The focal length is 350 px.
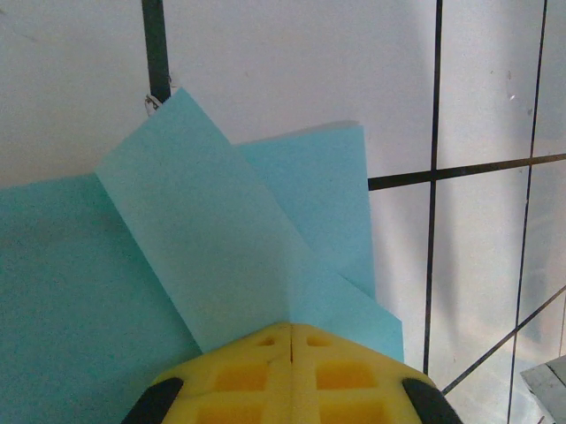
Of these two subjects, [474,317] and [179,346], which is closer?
[179,346]

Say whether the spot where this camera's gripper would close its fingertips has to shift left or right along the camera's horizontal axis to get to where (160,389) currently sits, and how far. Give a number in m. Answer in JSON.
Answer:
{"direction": "left", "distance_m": 0.023}

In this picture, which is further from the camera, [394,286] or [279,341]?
[394,286]

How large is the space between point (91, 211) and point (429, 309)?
0.421 feet

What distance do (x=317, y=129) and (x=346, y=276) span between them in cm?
4.5

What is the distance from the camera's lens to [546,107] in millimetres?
194

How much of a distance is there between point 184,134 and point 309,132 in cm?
3.5

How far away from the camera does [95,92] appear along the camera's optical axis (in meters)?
0.061

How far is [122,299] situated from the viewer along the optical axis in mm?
68

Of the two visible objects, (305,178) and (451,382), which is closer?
(305,178)

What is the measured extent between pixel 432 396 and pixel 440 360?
0.359ft

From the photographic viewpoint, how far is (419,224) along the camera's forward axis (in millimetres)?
129

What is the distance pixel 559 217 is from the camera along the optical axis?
23.2 cm

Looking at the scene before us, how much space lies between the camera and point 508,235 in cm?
18.2

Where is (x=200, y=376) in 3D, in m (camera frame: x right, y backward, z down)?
(-0.015, -0.065, 0.031)

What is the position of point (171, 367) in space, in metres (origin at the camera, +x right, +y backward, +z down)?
(-0.024, -0.076, 0.034)

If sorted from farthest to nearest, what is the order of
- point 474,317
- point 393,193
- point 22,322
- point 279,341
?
point 474,317, point 393,193, point 279,341, point 22,322

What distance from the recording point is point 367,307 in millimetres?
112

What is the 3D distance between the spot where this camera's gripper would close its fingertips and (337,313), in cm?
1.8

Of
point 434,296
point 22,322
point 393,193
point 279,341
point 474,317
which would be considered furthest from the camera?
point 474,317

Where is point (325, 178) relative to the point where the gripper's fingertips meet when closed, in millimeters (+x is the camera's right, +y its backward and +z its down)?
(11, -3, -44)

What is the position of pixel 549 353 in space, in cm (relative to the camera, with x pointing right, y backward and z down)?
(20.1, -26.0, 10.5)

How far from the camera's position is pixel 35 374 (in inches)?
2.38

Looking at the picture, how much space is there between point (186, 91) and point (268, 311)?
54mm

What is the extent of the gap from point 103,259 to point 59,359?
0.063ft

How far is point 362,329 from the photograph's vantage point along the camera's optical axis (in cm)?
11.2

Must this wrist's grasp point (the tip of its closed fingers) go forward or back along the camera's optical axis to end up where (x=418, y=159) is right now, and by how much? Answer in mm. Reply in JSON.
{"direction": "forward", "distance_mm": 30}
